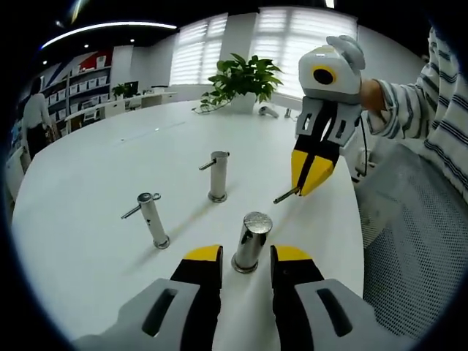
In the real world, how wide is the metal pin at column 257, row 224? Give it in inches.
About 0.7 inches

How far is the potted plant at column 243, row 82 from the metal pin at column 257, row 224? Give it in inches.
About 31.6 inches

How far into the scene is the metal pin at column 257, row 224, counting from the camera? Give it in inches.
About 3.9 inches

